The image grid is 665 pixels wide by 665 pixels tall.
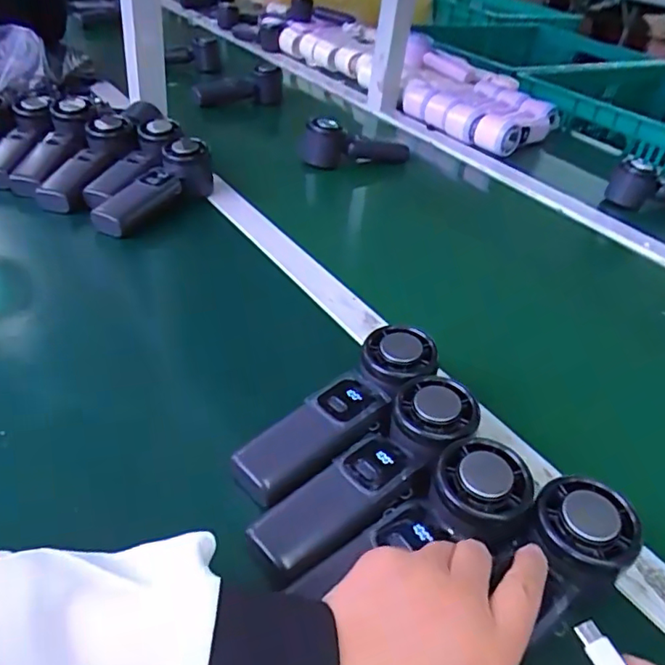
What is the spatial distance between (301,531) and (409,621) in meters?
0.106

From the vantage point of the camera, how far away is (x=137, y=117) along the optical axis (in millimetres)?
715

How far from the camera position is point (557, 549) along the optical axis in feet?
1.022

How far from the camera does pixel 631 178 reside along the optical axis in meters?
0.802

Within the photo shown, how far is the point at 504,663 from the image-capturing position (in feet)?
0.722

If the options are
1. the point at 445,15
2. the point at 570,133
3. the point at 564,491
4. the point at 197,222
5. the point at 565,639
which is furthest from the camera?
the point at 445,15

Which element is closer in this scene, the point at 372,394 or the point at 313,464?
the point at 313,464

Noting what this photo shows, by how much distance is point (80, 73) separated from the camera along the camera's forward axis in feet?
3.280

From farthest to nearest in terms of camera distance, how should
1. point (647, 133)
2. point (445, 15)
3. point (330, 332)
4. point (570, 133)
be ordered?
point (445, 15)
point (570, 133)
point (647, 133)
point (330, 332)

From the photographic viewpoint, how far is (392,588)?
235 mm

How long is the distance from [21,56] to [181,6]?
2.740 ft

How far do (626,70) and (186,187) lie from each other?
51.51 inches

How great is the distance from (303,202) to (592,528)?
0.715 meters

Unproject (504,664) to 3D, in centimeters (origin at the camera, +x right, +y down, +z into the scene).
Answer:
(6.7, 12.9, 22.0)

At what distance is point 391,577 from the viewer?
0.240 m

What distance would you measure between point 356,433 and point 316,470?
38mm

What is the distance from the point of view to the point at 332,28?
143.5 cm

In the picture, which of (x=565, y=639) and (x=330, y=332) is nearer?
(x=565, y=639)

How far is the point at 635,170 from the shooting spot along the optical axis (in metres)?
0.798

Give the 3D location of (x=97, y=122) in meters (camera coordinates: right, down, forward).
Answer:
(-0.286, -0.256, 0.691)

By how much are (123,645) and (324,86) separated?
4.036 feet

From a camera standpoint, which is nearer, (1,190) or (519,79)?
(1,190)

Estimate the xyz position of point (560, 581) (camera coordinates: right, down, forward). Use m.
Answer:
(0.121, 0.132, 0.301)
